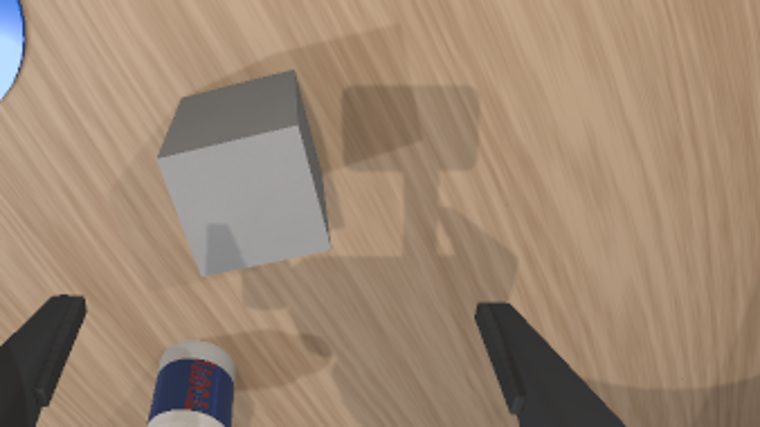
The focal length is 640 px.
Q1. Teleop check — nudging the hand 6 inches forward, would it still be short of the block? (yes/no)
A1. No.

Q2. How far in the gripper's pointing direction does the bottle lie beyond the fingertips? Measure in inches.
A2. Projected onto the approach axis, the distance from the fingertips to the bottle comes to 4.6 inches.

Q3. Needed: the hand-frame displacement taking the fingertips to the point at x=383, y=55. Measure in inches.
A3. Measured from the fingertips in the gripper frame, the point at x=383, y=55 lies 1.7 inches to the right, 0.1 inches up and 7.0 inches forward.

